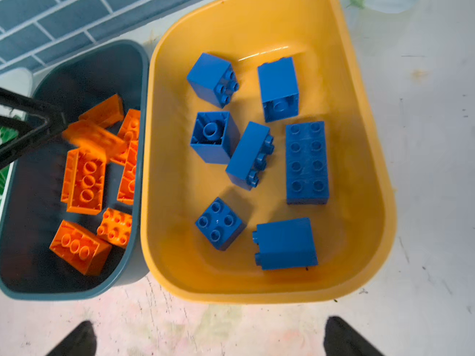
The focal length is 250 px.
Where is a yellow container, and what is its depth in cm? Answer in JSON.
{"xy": [282, 19], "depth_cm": 23.7}
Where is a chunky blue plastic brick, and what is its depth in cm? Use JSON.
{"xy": [218, 222], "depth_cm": 21.4}
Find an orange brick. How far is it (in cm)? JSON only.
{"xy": [76, 245], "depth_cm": 26.6}
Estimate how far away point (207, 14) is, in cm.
23.6
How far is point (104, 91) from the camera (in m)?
0.322
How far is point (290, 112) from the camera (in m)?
0.233
